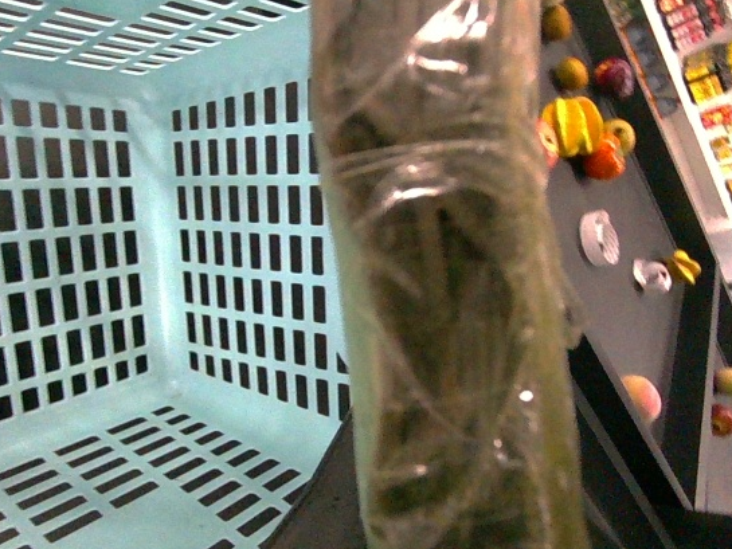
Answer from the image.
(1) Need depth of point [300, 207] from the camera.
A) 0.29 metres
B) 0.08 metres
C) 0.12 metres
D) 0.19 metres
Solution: A) 0.29 metres
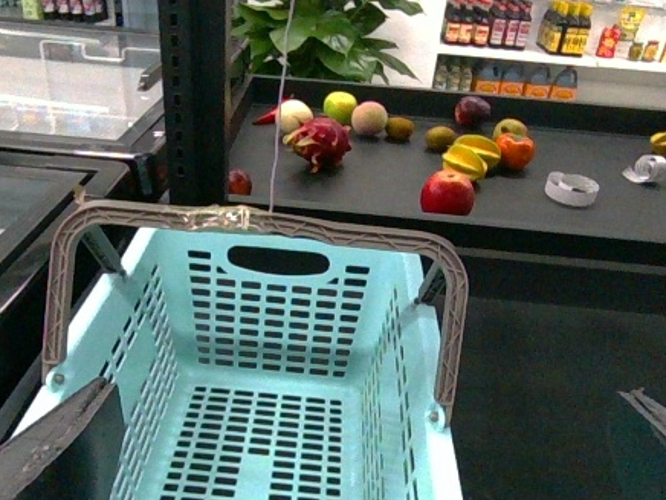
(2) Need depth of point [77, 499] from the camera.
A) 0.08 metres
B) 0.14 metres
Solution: A) 0.08 metres
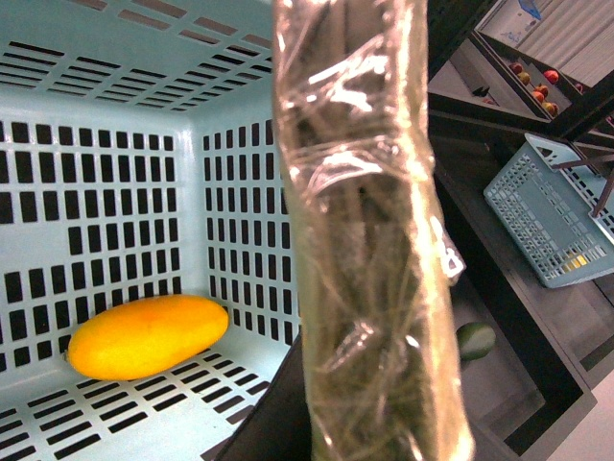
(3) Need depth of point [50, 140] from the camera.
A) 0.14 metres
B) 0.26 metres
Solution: B) 0.26 metres
